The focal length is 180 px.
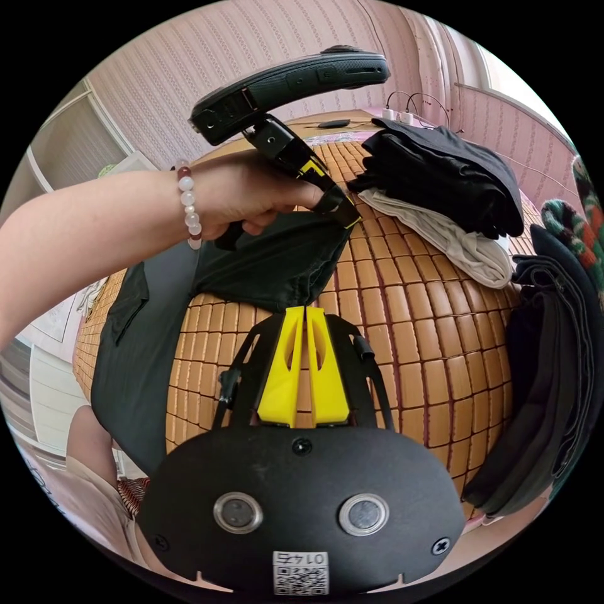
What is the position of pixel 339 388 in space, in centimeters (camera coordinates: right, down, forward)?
(1.4, 3.2, 6.6)

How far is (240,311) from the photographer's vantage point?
18.5cm

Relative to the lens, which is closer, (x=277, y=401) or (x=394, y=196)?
(x=277, y=401)

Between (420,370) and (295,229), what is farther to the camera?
(295,229)

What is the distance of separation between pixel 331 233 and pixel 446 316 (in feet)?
0.49

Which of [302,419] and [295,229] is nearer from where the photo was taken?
[302,419]

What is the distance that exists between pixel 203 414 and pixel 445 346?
235 mm

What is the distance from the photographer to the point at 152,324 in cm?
21.9

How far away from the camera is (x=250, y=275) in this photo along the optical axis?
0.20 m

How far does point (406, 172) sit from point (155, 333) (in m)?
0.39

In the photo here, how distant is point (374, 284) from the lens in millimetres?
159

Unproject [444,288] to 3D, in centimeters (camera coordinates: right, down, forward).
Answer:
(13.5, -1.9, 13.7)

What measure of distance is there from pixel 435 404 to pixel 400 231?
0.594 feet

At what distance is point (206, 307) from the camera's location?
0.20 metres

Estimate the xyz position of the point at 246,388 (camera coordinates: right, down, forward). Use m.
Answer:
(-0.023, 0.033, 0.065)

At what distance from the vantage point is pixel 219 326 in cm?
18.3

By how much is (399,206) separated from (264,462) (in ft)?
0.86

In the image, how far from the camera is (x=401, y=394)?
0.11 metres

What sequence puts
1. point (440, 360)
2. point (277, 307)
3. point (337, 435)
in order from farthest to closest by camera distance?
point (277, 307), point (440, 360), point (337, 435)

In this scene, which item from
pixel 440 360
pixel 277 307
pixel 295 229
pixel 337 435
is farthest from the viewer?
pixel 295 229

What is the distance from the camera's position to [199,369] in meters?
0.17

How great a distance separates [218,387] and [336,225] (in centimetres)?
22.8

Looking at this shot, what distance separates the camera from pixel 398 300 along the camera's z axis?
0.14 metres
